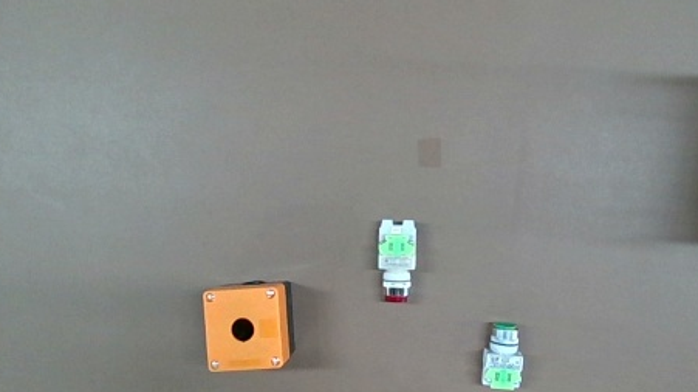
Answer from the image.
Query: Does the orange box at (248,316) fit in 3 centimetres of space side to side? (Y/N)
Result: N
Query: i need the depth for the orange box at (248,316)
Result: 56.2 centimetres
